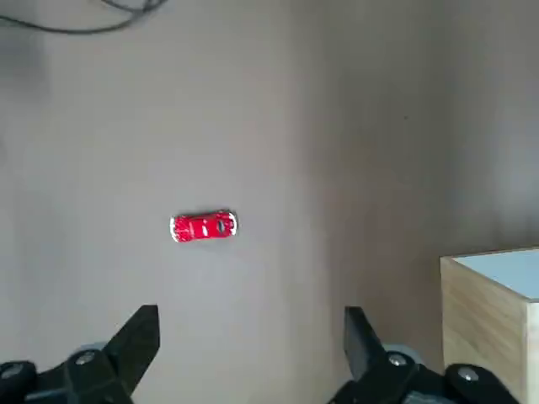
How far should I advance the hand so its fingertips are level with the red toy car @ (217,225)? Answer in a sentence.
That'd be 0.416 m.
From the wrist camera, does the red toy car @ (217,225) show up left or right of the gripper? Answer in a sentence.
Pretty sure it's left.
